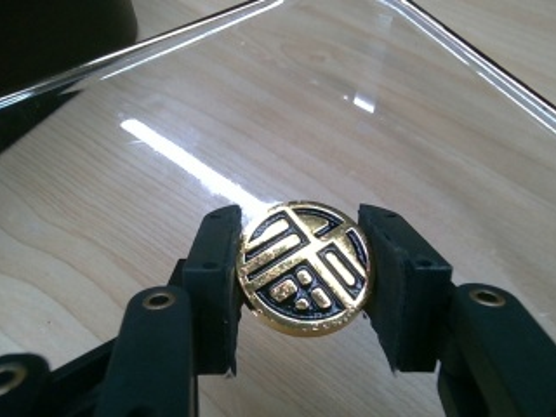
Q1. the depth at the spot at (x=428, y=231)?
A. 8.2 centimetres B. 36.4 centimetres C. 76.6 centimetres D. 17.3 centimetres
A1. D. 17.3 centimetres

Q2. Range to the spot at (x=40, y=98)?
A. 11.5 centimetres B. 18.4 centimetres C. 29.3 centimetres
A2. B. 18.4 centimetres

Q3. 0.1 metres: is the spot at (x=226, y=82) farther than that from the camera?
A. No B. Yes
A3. B. Yes

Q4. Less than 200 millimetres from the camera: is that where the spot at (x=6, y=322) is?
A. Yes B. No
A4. A. Yes

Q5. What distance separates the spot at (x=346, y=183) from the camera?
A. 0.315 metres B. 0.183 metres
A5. B. 0.183 metres

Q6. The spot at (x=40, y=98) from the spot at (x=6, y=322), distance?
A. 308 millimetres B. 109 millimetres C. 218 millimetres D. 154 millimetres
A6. B. 109 millimetres

